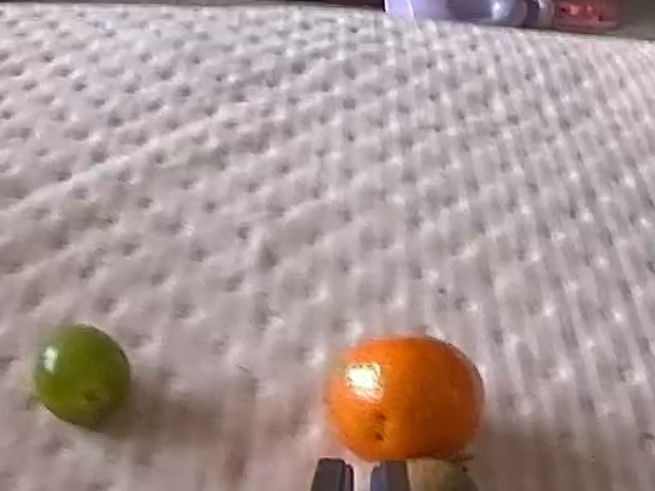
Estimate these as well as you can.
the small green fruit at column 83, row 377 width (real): 3cm
